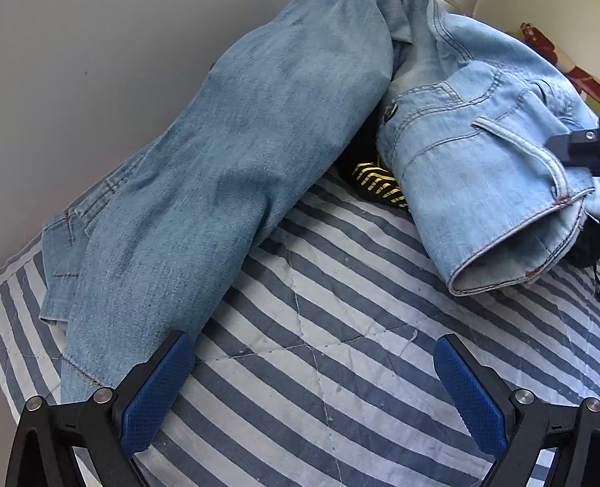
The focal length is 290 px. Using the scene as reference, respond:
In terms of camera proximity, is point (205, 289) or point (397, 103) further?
point (397, 103)

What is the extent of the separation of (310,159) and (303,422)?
0.15m

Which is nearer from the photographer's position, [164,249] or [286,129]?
[164,249]

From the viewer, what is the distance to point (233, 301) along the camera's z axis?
0.532 ft

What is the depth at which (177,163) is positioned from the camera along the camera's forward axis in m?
0.16

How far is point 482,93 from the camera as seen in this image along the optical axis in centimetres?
15.3

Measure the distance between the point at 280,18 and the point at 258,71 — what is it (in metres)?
0.09

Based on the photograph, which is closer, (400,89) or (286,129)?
(286,129)

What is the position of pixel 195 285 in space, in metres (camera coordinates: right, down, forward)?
(-0.050, 0.020, 0.131)

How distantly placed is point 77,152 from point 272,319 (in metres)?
0.21

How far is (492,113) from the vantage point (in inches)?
5.60

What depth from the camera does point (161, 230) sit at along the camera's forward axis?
14.0 centimetres

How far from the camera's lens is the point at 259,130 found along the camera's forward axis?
0.539 ft

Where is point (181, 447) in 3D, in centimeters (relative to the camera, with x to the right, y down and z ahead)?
(-6.0, 9.9, 10.7)

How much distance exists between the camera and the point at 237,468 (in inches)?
4.13

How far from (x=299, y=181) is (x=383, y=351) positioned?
0.11 metres

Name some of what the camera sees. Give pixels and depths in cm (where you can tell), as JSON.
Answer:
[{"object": "jacket", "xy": [511, 228], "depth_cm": 10.3}, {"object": "white wall", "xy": [78, 45]}, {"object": "striped bed cover", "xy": [313, 379], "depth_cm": 13.8}]

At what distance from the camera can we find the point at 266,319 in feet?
0.52
